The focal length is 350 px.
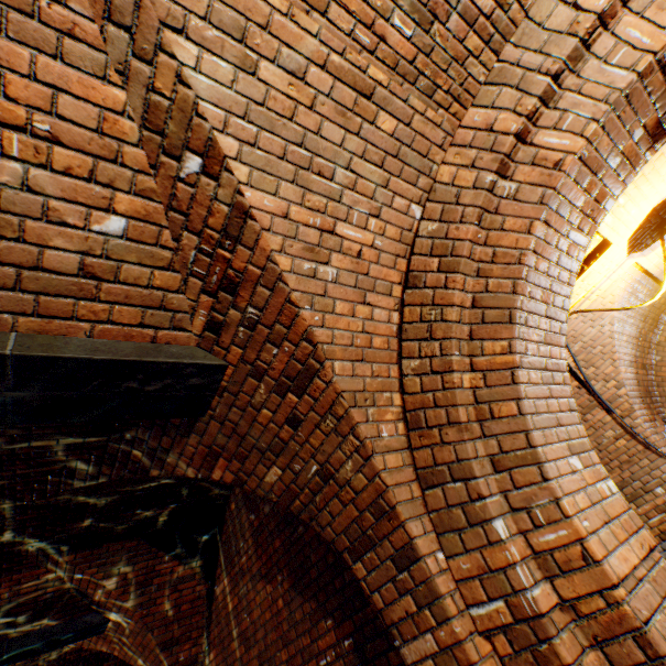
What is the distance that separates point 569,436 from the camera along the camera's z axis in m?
2.05

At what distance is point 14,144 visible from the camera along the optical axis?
1.45 m

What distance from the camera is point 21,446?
2.51 meters

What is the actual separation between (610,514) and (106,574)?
5.20m

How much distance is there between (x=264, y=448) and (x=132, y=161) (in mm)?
1902

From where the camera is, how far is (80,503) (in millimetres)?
3563

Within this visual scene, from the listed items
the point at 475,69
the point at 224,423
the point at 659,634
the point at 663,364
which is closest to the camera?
the point at 659,634

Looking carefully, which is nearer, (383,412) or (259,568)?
(383,412)

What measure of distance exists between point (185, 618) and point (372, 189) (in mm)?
5887

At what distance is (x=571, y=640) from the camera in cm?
155

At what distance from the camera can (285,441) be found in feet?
7.94

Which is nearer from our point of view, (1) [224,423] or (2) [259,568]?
(1) [224,423]

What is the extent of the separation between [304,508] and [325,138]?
7.79 ft

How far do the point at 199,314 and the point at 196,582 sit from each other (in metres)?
4.67

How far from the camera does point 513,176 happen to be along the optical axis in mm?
1998

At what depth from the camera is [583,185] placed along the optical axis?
1950 mm

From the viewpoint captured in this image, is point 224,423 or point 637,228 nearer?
point 224,423

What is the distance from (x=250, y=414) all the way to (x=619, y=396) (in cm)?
560

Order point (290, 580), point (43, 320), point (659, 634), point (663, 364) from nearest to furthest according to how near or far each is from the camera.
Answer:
point (659, 634) → point (43, 320) → point (290, 580) → point (663, 364)

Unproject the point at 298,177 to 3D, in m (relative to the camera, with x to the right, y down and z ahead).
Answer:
(-0.18, -0.83, 1.89)

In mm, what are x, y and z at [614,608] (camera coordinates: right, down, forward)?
(1202, 1173, 1489)

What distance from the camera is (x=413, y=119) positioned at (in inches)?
82.9

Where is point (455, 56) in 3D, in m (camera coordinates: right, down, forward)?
(0.70, -1.57, 1.99)
